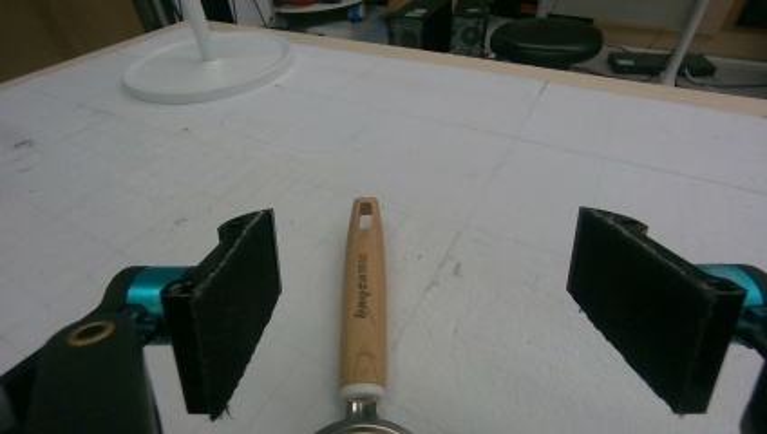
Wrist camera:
(1) Can you tell whether the handle at x=362, y=322 is broader than 1.1 cm?
(A) No (B) Yes
Solution: B
(2) What's the distance from my viewpoint to the handle at x=362, y=322?
(A) 12 cm (B) 53 cm (C) 32 cm (D) 19 cm
Solution: D
